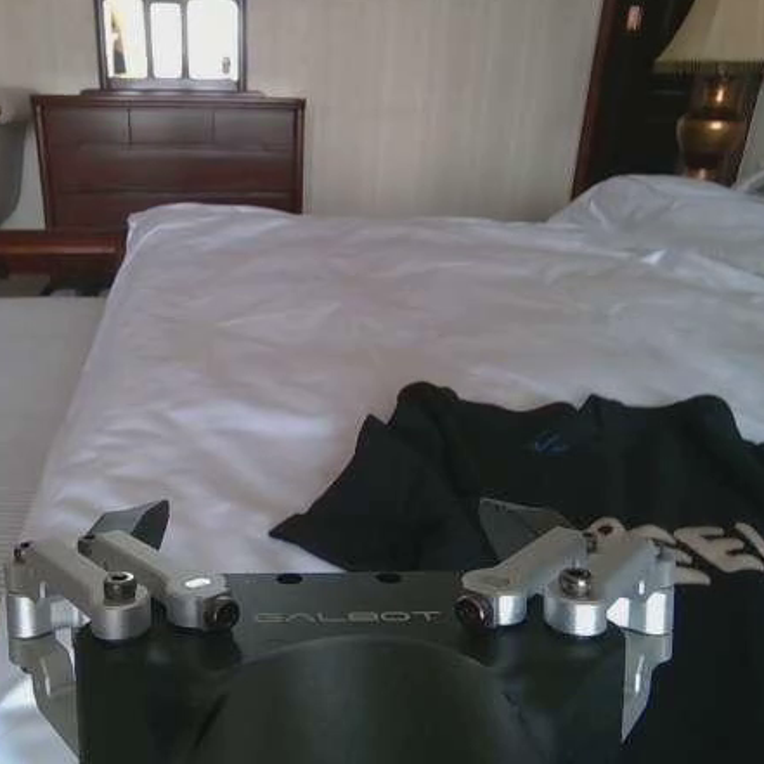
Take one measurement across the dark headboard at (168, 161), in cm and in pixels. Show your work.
True size ≈ 113.1 cm
Edge pixels: (40, 161), (302, 161)
Apparent size = 302 - 40 = 262 px
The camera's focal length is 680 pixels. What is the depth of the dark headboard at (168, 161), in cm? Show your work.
Distance = focal length · true size / apparent size = 680 · 113.1 / 262 = 293.5 cm
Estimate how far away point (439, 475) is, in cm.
51.0
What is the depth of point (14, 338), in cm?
130.2
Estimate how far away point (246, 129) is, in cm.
297.3
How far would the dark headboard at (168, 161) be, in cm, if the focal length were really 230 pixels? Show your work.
Distance = focal length · true size / apparent size = 230 · 113.1 / 262 = 99.3 cm
